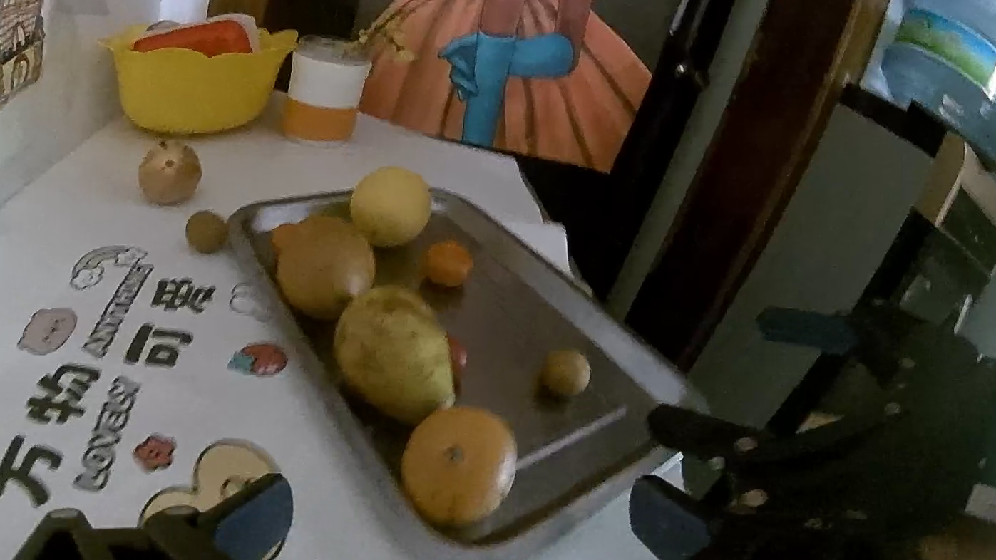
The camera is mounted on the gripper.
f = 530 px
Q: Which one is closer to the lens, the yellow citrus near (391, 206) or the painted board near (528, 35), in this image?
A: The yellow citrus is the nearer one.
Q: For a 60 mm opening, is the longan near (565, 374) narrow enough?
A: Yes
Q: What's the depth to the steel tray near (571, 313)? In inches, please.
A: 14.0 in or so.
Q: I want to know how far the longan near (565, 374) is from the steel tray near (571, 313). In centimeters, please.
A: Somewhere around 8.4 cm.
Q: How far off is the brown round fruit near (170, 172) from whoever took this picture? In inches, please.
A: It's 13.0 in away.
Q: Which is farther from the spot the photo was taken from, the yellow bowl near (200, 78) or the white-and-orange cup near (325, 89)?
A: The white-and-orange cup, I'd say.
